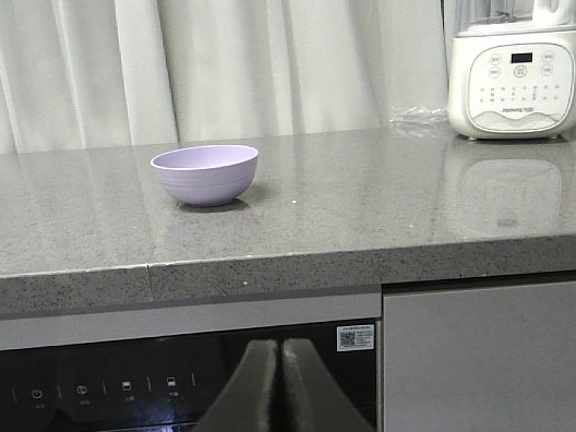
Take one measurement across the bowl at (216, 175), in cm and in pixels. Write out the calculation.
Actual size ≈ 11.2 cm
Edges: (158, 175), (253, 175)
Apparent size = 253 - 158 = 95 px
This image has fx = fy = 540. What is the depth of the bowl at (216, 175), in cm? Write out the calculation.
Depth = focal length × actual size / apparent size = 540 × 11.2 / 95 = 63.7 cm
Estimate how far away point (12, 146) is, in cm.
110.8
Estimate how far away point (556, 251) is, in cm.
52.2
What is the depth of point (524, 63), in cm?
81.7
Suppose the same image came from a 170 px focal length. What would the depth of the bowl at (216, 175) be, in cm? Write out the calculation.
Depth = focal length × actual size / apparent size = 170 × 11.2 / 95 = 20.0 cm
